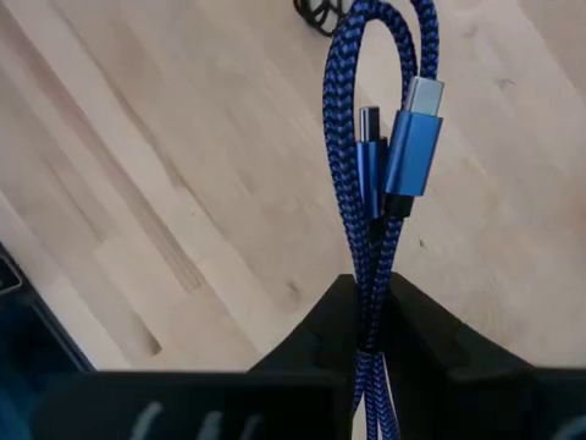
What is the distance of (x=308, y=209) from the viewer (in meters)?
0.371

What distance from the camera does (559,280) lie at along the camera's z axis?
12.73 inches

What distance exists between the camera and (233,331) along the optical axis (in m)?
0.413

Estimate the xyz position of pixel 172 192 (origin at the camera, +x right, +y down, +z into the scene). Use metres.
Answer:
(-0.119, -0.027, 0.403)

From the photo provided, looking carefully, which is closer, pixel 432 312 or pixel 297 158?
pixel 432 312

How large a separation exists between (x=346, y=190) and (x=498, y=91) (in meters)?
0.299

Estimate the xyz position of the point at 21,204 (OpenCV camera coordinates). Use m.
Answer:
(-0.297, -0.017, 0.452)

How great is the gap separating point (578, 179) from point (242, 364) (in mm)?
361

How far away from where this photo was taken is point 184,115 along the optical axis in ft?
1.267

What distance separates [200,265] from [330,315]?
13.74 inches

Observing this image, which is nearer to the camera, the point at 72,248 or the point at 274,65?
the point at 274,65

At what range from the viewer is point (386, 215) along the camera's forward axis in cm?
8.3

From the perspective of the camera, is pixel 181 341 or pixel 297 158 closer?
pixel 297 158

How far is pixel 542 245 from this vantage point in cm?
32.3

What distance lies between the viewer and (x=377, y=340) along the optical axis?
0.090 meters

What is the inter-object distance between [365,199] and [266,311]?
1.092 ft

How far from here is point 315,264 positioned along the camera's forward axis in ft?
1.240
